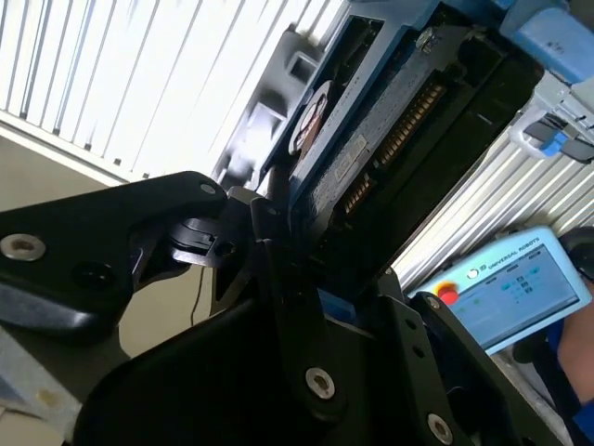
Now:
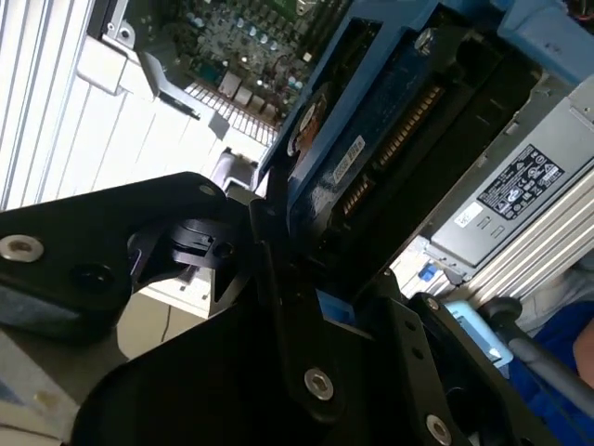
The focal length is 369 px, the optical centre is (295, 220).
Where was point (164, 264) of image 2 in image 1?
on the gripper
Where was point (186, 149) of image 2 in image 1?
[240, 27]
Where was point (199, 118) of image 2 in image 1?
out of view
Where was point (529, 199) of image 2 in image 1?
out of view
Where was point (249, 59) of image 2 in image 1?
out of view
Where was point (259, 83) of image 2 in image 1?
out of view
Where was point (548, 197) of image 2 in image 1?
out of view
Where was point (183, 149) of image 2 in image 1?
[237, 27]
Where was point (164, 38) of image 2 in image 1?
out of view
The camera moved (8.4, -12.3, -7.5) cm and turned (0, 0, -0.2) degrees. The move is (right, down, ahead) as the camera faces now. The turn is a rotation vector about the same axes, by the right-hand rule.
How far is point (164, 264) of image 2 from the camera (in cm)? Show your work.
In image 1: it moves with the camera, so can't triangulate
Depth by eye ≈ 10.2 cm
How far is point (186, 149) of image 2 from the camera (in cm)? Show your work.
In image 1: (240, 27)
Lens distortion: small
Without the rotation = (240, 27) rotated by (0, 0, 0.2) degrees = (241, 27)
Parallax in y = 27 - 149 = -122 px
Pixels from centre = 27 - 220 = -193 px
Depth = (focal length × move down - pixels from centre × move ahead) / parallax = (369 × (-12.3) - (-193) × (-7.5)) / (-122) = (-4538.7 - 1447.5) / (-122) = -5986.2 / (-122) = 49.1 cm
